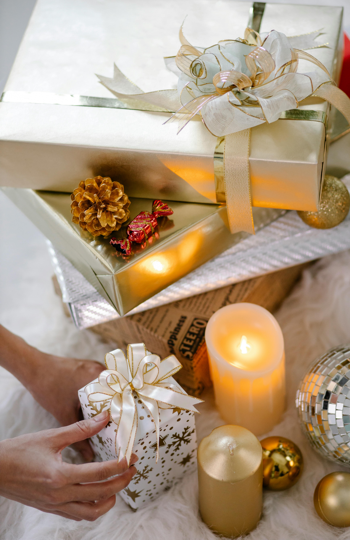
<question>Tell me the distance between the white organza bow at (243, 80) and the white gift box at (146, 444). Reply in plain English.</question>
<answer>30.5 cm</answer>
